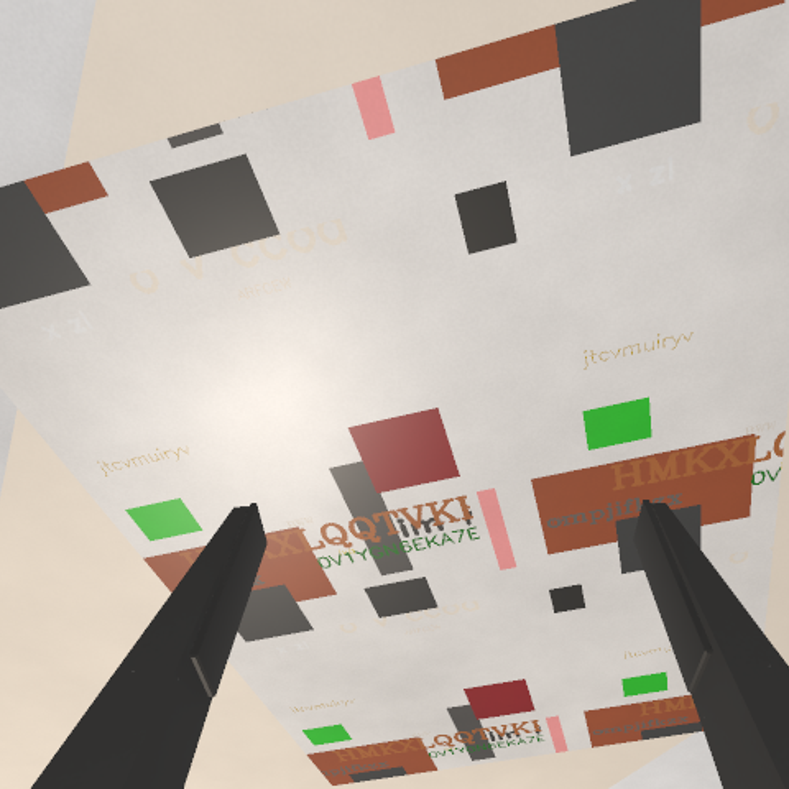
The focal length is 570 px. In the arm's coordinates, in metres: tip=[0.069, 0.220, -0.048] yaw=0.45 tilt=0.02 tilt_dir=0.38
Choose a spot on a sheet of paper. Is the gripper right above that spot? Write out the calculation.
Sheet of paper: pixel (434, 365)
Where the gripper would land: (446, 426)
Error right in the image ≈ -0.003 m
Error up in the image ≈ 0.020 m
Image right, in the arm's axes = (cos(yaw), sin(yaw)) = (cos(0.45), sin(0.45)) = (0.900, 0.435)
Image up, in the arm's axes = (-sin(yaw), cos(yaw)) = (-0.435, 0.900)
Move = error right × image right + error up × image up = -0.003 × (0.900, 0.435) + 0.020 × (-0.435, 0.900) = (-0.011, 0.017) m
New position = tip + move = (0.069, 0.220) + (-0.011, 0.017) = (0.058, 0.237) m
Distance to move = √((-0.011)² + 0.017²) = 0.02025 m
Lined up (within 0.02 m)? 0.02025 ≥ 0.02, so no
